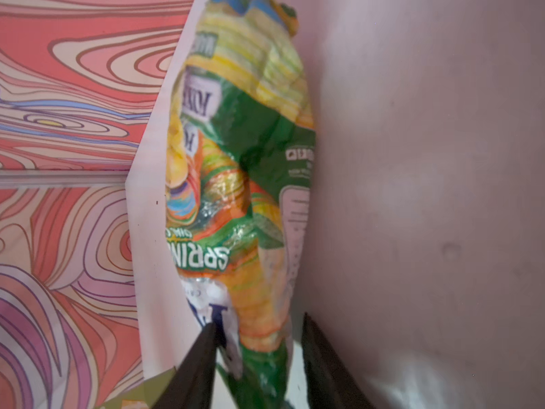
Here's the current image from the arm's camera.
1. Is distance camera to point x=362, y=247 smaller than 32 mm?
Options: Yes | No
No
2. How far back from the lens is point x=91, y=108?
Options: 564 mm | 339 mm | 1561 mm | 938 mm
339 mm
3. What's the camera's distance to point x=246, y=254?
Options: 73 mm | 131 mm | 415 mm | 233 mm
73 mm
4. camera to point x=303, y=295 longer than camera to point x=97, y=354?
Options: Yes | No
No
